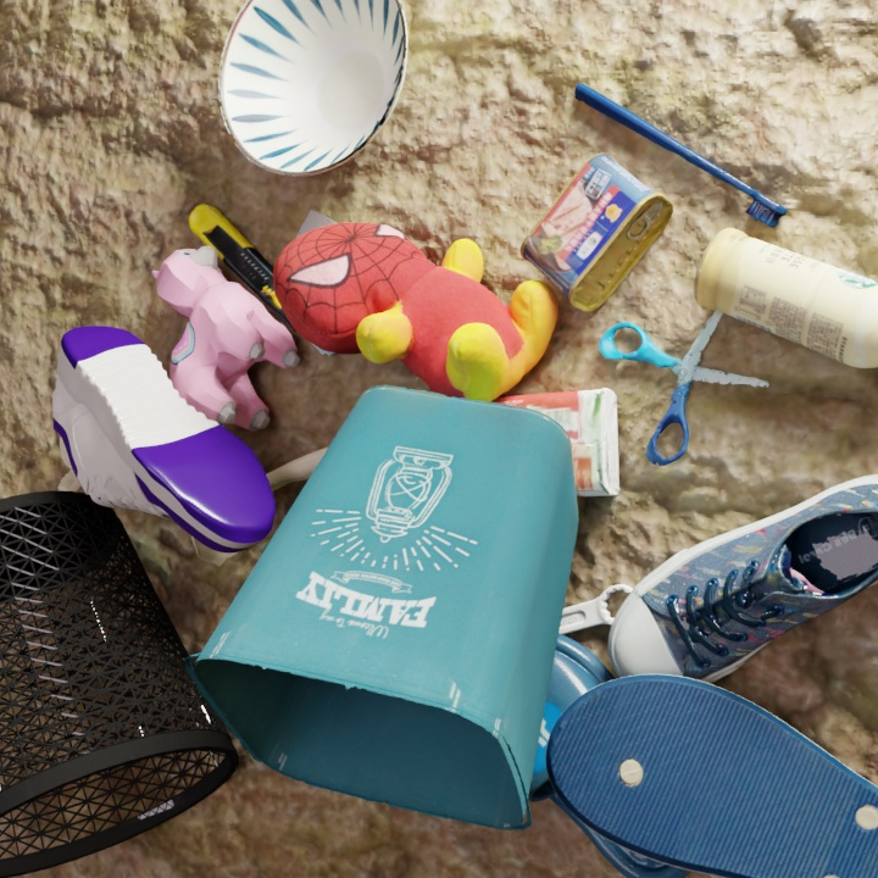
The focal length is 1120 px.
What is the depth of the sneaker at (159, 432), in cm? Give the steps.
Opposite edges: (61, 339), (261, 540)
Actual size across the line of sight ~ 22.1 cm
Size in pixels = sqrt((261 - 61)**2 + (540 - 339)**2) = 284 px
Depth = focal length * actual size / size in pixels = 1120 * 22.1 / 284 = 87.2 cm
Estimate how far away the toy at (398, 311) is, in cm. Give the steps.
Opposite edges: (281, 252), (546, 352)
Actual size across the line of sight ~ 20.9 cm
Size in pixels = sqrt((546 - 281)**2 + (352 - 252)**2) = 283 px
Depth = focal length * actual size / size in pixels = 1120 * 20.9 / 283 = 82.7 cm
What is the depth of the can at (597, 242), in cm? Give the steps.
Opposite edges: (638, 180), (552, 286)
Actual size across the line of sight ~ 9.8 cm
Size in pixels = sqrt((638 - 552)**2 + (286 - 180)**2) = 136 px
Depth = focal length * actual size / size in pixels = 1120 * 9.8 / 136 = 80.7 cm
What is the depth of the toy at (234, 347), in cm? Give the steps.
Opposite edges: (156, 290), (269, 410)
Actual size across the line of sight ~ 13.7 cm
Size in pixels = sqrt((269 - 156)**2 + (410 - 290)**2) = 165 px
Depth = focal length * actual size / size in pixels = 1120 * 13.7 / 165 = 93.0 cm
